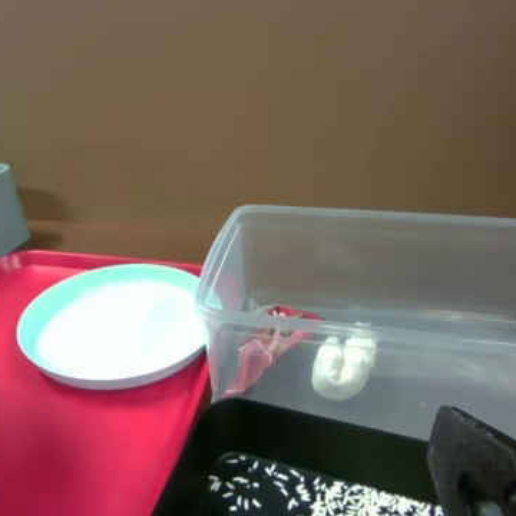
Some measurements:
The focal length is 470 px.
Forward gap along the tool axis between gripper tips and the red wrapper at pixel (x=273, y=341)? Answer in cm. 16.2 cm.
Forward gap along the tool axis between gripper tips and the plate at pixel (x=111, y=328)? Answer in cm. 29.9 cm.
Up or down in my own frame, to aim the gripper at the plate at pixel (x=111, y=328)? Down.
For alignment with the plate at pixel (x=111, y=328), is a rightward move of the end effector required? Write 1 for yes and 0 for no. 0
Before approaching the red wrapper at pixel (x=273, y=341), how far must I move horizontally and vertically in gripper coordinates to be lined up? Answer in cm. Right by 3.9 cm / down by 9.2 cm.
